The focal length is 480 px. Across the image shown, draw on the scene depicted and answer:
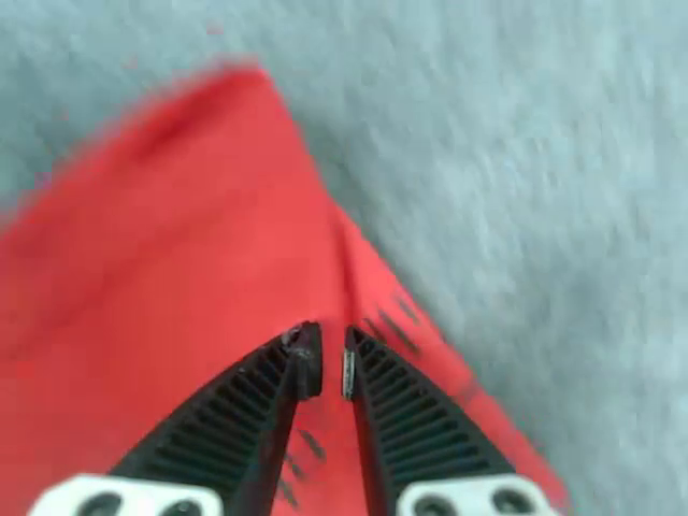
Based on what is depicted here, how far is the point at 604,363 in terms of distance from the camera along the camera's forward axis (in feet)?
0.562

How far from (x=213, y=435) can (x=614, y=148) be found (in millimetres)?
159

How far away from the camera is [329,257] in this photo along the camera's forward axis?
15.2 centimetres

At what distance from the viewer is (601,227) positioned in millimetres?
171

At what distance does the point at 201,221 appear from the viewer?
0.150 m

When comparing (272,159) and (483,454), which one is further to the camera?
(272,159)

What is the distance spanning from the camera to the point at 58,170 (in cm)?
14.5

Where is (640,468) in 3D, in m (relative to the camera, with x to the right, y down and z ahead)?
(0.102, 0.075, 0.173)

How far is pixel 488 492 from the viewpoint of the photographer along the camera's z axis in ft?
0.245

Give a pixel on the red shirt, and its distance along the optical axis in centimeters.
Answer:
(162, 270), 14.4 centimeters

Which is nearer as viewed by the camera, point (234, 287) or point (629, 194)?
point (234, 287)

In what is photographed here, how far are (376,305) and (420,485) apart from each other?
0.276 ft

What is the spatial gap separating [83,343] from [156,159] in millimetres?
58

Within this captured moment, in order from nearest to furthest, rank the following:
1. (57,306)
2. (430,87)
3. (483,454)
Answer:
(483,454) < (57,306) < (430,87)

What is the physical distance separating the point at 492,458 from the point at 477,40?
134 mm

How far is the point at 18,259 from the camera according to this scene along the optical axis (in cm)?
14.2

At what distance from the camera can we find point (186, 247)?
0.480 feet

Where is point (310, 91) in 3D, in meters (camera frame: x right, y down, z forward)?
(-0.014, -0.053, 0.155)
